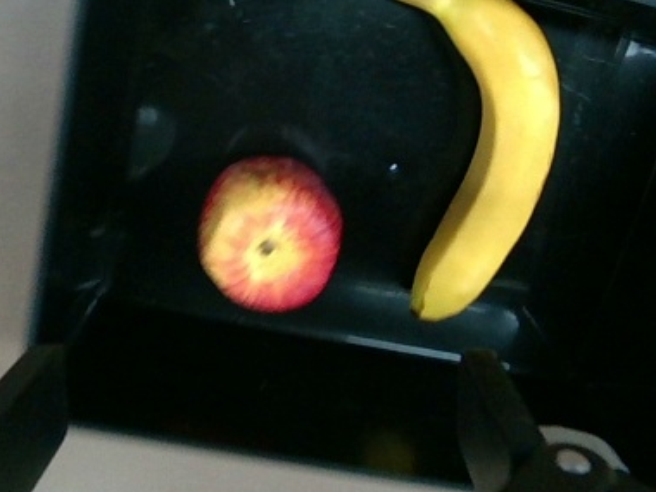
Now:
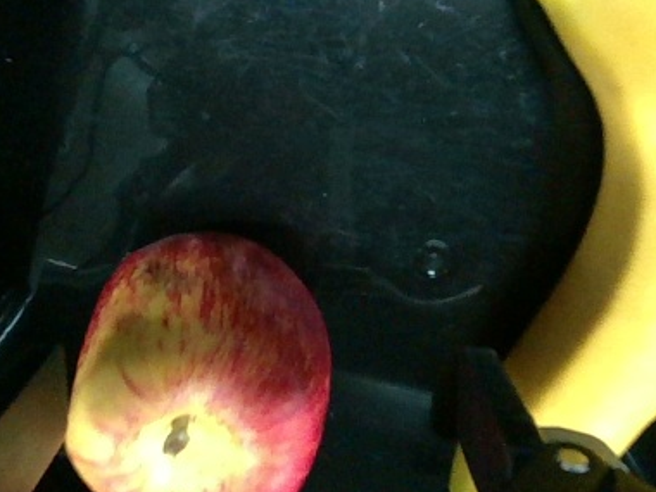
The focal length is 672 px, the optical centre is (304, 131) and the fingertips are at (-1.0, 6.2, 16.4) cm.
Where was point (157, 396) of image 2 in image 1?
[258, 224]
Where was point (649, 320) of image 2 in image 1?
[506, 184]
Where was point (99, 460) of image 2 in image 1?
[229, 260]
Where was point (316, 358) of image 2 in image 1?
[334, 208]
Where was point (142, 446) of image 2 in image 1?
[250, 252]
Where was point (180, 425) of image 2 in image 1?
[269, 240]
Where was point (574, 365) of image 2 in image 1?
[469, 216]
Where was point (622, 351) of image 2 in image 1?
[493, 203]
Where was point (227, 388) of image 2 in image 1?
[292, 219]
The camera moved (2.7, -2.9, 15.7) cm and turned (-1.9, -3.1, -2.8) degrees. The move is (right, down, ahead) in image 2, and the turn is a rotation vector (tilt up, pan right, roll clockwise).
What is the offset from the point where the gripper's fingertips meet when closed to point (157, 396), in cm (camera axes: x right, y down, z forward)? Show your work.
Match in image 1: (258, 224)
Lens distortion: small
Corrected for the turn = (258, 224) rotated by (1.9, 3.1, 2.8) degrees = (291, 200)
Shift in y = 200 - 396 = -196 px
Pixels from centre = 200 - 131 = 69 px
Depth = (focal length * move down - pixels from centre * move ahead) / shift = (672 * (-2.9) - 69 * 15.7) / (-196) = (-1948.8 - 1083.3) / (-196) = -3032.1 / (-196) = 15.5 cm
Right of the camera = (x - centre x) * depth / focal length = (157 - 304) * 15.5 / 672 = -3.4 cm
Down from the camera = (y - centre y) * depth / focal length = (396 - 131) * 15.5 / 672 = 6.1 cm
Offset = (right, down, depth) - fingertips = (-3.4, 6.1, 15.5) - (-1.0, 6.2, 16.4) = (-2.4, -0.1, -0.9) cm
Is that point where the fingertips would close? maybe
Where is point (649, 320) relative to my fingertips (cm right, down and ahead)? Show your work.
Match in image 1: (506, 184)
Lens distortion: small
Corrected for the turn = (506, 184) rotated by (1.9, 3.1, 2.8) degrees = (543, 173)
Shift in y = 173 - 320 = -147 px
Pixels from centre = 173 - 131 = 42 px
Depth = (focal length * move down - pixels from centre * move ahead) / shift = (672 * (-2.9) - 42 * 15.7) / (-147) = (-1948.8 - 659.4) / (-147) = -2608.2 / (-147) = 17.7 cm
Right of the camera: about 9.2 cm
Down from the camera: about 5.1 cm
Offset = (right, down, depth) - fingertips = (9.2, 5.1, 17.7) - (-1.0, 6.2, 16.4) = (10.2, -1.1, 1.3) cm
Is that point where the fingertips would close? no
